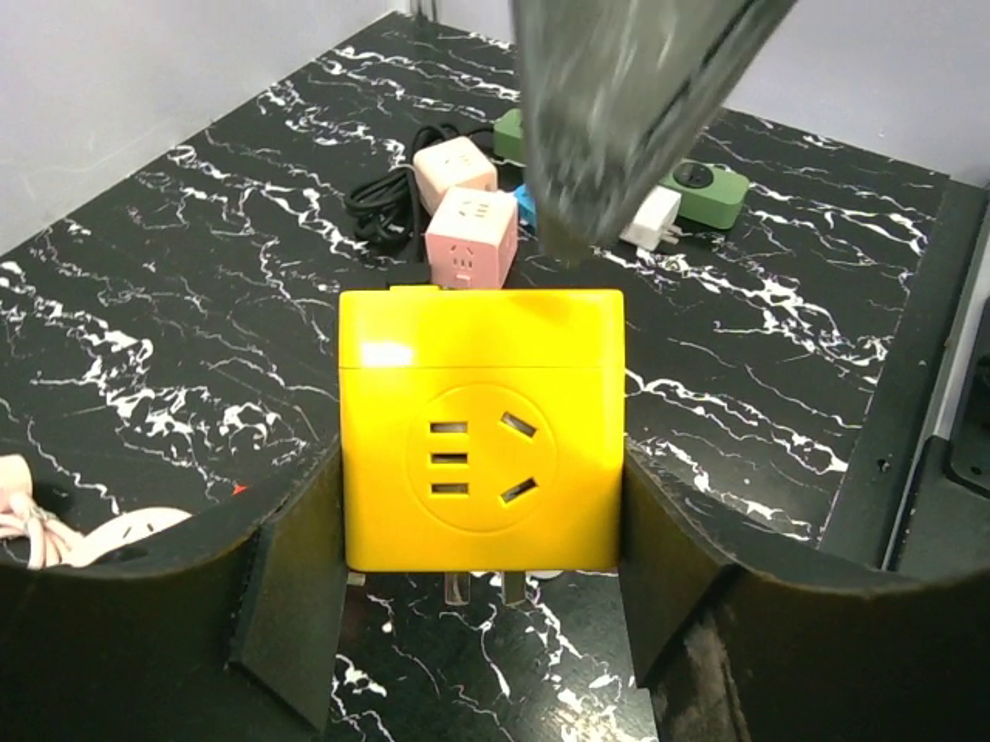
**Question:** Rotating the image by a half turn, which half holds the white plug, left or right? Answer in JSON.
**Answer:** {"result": "left"}

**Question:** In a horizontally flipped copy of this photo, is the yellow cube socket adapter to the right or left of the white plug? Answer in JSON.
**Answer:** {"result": "right"}

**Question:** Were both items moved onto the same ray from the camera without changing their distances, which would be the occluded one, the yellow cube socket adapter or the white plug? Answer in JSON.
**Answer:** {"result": "the white plug"}

